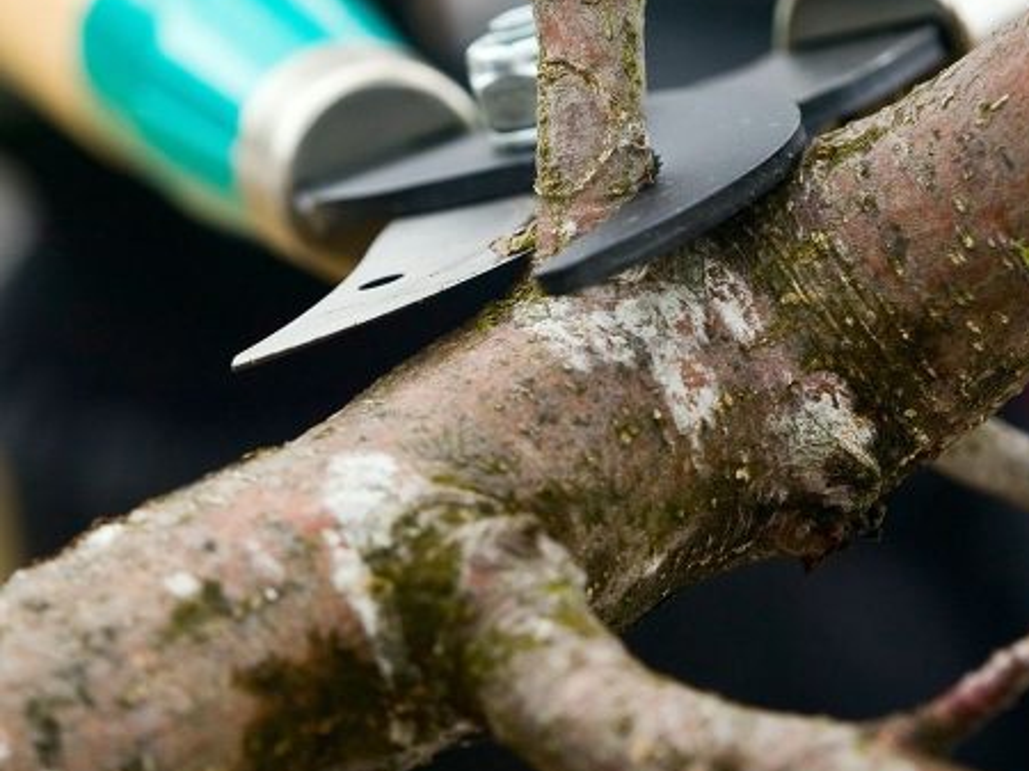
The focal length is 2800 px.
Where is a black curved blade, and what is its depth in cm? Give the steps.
Location: (412, 273)
Opposite edges: (232, 362), (533, 211)
Apparent size = sqrt((533 - 232)**2 + (362 - 211)**2) = 337 px
Physical size ~ 5.2 cm
Distance from the camera = focal length * physical size / apparent size = 2800 * 5.2 / 337 = 43.2 cm
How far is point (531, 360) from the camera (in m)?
0.38
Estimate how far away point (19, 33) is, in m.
0.68
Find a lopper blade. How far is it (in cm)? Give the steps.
Location: (742, 145)
Opposite edges: (540, 282), (934, 26)
Apparent size = sqrt((934 - 540)**2 + (282 - 26)**2) = 470 px
Physical size ~ 7.0 cm
Distance from the camera = focal length * physical size / apparent size = 2800 * 7.0 / 470 = 41.7 cm
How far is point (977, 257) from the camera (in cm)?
38.7
